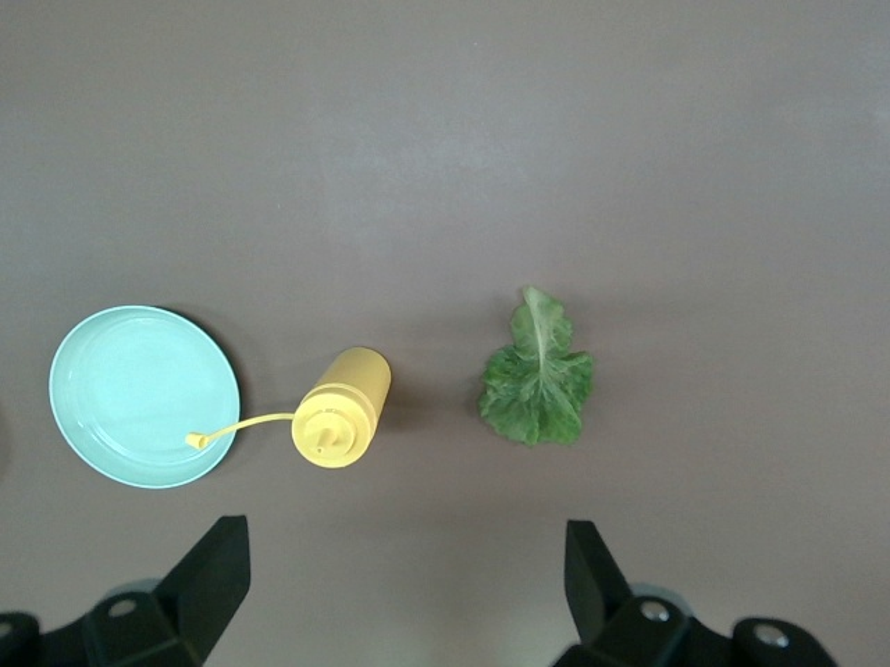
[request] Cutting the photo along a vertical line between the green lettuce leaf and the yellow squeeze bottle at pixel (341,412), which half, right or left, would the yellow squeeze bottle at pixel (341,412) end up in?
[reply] left
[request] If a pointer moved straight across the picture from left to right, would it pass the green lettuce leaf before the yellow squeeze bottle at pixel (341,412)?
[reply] no
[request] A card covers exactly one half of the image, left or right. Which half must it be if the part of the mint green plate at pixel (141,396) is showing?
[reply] right
